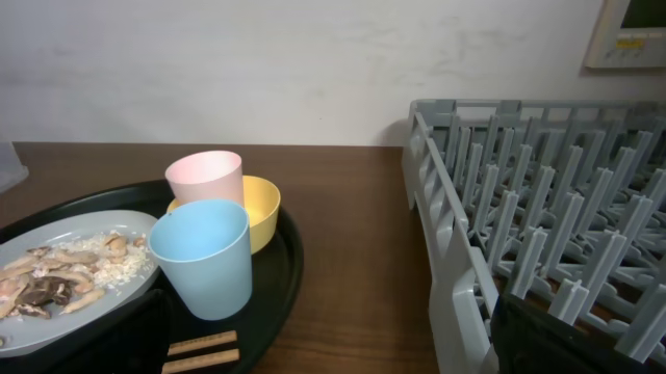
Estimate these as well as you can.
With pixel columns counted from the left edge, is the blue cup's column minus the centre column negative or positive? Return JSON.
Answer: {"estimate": "negative"}
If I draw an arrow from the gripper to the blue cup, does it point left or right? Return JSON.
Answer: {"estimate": "left"}
